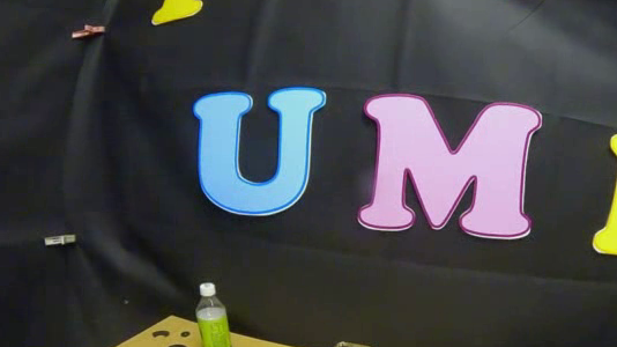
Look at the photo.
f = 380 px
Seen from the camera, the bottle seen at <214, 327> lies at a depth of 68.9 cm.
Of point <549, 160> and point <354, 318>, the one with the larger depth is point <354, 318>.
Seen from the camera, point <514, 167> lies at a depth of 67.5 cm.
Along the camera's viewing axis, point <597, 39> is 61.8 cm out.
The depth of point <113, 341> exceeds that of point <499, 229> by 36.3 cm.
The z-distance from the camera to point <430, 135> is 73.4 cm.
